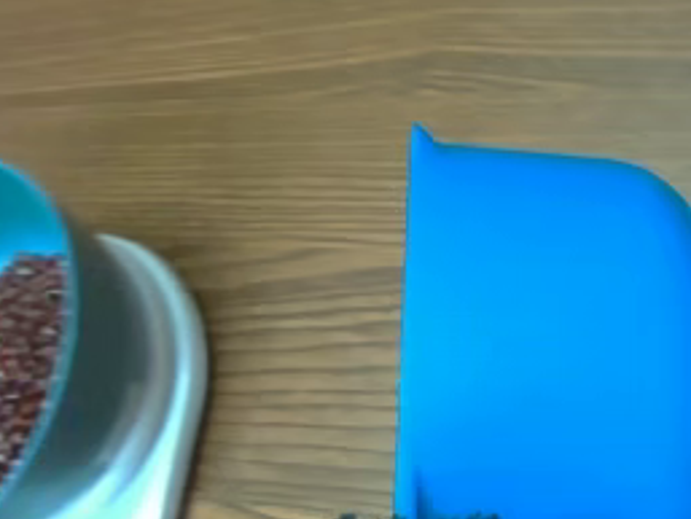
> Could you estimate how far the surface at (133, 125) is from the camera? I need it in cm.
50.0 cm
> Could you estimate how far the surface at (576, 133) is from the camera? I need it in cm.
37.5 cm
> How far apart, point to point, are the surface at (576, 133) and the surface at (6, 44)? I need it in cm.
38.2 cm
